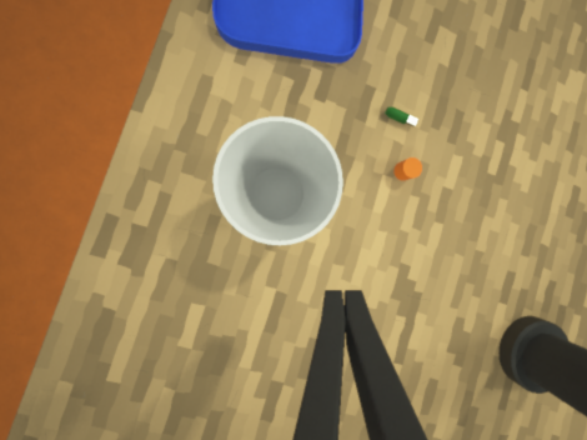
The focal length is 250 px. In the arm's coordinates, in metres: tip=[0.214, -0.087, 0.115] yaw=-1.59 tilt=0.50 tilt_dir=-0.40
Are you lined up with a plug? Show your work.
Plug: at (401, 116)
Where the gripper would land: (306, 259)
Offset right in the picture ≈ 0.111 m
Offset up in the picture ≈ 0.163 m
Picture right, in the arm's axes = (cos(yaw), sin(yaw)) = (cos(-1.59), sin(-1.59)) = (-0.019, -1.000)
Picture up, in the arm's axes = (-sin(yaw), cos(yaw)) = (1.000, -0.019)
Move = offset right * picture right + offset up * picture up = 0.111 * (-0.019, -1.000) + 0.163 * (1.000, -0.019) = (0.161, -0.114) m
Goal = tip + move = (0.214, -0.087) + (0.161, -0.114) = (0.375, -0.201) m
Length of the move = sqrt(0.161^2 + (-0.114)^2) = 0.197 m
Lined up (within 0.02 m)? 0.197 >= 0.02, so no
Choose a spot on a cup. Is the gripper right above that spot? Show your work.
Cup: at (277, 180)
Where the gripper would land: (306, 259)
Offset right in the picture ≈ -0.032 m
Offset up in the picture ≈ 0.088 m
Picture right, in the arm's axes = (cos(yaw), sin(yaw)) = (cos(-1.59), sin(-1.59)) = (-0.019, -1.000)
Picture up, in the arm's axes = (-sin(yaw), cos(yaw)) = (1.000, -0.019)
Move = offset right * picture right + offset up * picture up = -0.032 * (-0.019, -1.000) + 0.088 * (1.000, -0.019) = (0.089, 0.030) m
Goal = tip + move = (0.214, -0.087) + (0.089, 0.030) = (0.303, -0.057) m
Length of the move = sqrt(0.089^2 + 0.030^2) = 0.094 m
Lined up (within 0.02 m)? 0.094 >= 0.02, so no
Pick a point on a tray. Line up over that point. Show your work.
Tray: at (291, 14)
Where the gripper would land: (306, 259)
Offset right in the picture ≈ -0.014 m
Offset up in the picture ≈ 0.274 m
Picture right, in the arm's axes = (cos(yaw), sin(yaw)) = (cos(-1.59), sin(-1.59)) = (-0.019, -1.000)
Picture up, in the arm's axes = (-sin(yaw), cos(yaw)) = (1.000, -0.019)
Move = offset right * picture right + offset up * picture up = -0.014 * (-0.019, -1.000) + 0.274 * (1.000, -0.019) = (0.274, 0.009) m
Goal = tip + move = (0.214, -0.087) + (0.274, 0.009) = (0.488, -0.078) m
Length of the move = sqrt(0.274^2 + 0.009^2) = 0.274 m
Lined up to begin with (within 0.02 m)? 0.274 >= 0.02, so no
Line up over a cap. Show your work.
Cap: at (407, 169)
Where the gripper would land: (306, 259)
Offset right in the picture ≈ 0.112 m
Offset up in the picture ≈ 0.100 m
Picture right, in the arm's axes = (cos(yaw), sin(yaw)) = (cos(-1.59), sin(-1.59)) = (-0.019, -1.000)
Picture up, in the arm's axes = (-sin(yaw), cos(yaw)) = (1.000, -0.019)
Move = offset right * picture right + offset up * picture up = 0.112 * (-0.019, -1.000) + 0.100 * (1.000, -0.019) = (0.098, -0.114) m
Goal = tip + move = (0.214, -0.087) + (0.098, -0.114) = (0.312, -0.201) m
Length of the move = sqrt(0.098^2 + (-0.114)^2) = 0.150 m
Lined up to begin with (within 0.02 m)? 0.150 >= 0.02, so no
